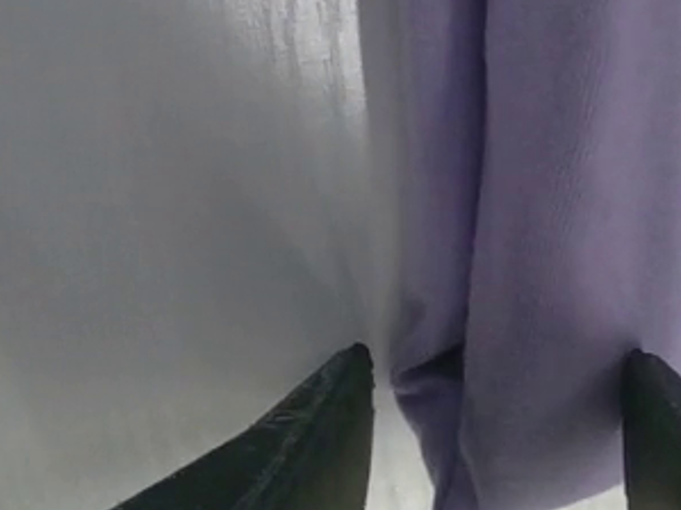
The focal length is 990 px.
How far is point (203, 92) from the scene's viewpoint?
0.128 m

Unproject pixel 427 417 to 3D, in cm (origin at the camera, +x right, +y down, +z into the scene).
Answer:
(1.3, 2.4, 14.4)

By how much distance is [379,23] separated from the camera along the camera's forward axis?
13.2 cm

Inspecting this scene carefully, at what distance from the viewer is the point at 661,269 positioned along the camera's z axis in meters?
0.141

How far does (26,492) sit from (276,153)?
0.190ft

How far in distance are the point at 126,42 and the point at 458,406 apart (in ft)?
0.218

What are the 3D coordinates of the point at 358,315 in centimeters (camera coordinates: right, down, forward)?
(0.3, 0.9, 14.8)

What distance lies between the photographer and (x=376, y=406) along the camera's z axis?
15.5 centimetres

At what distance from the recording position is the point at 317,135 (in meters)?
0.135

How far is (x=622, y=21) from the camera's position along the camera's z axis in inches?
4.75

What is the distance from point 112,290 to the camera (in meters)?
0.135

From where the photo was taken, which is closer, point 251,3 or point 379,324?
point 251,3

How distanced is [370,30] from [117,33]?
3.2 cm

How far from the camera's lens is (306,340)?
0.481 ft

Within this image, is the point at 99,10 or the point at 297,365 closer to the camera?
the point at 99,10

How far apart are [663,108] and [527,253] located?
0.091 ft

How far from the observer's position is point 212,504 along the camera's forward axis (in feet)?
0.298

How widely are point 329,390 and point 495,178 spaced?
3.5cm

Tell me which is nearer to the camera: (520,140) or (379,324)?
(520,140)

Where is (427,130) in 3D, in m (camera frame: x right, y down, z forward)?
(0.012, -0.016, 0.130)

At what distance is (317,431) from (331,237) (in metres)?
0.039
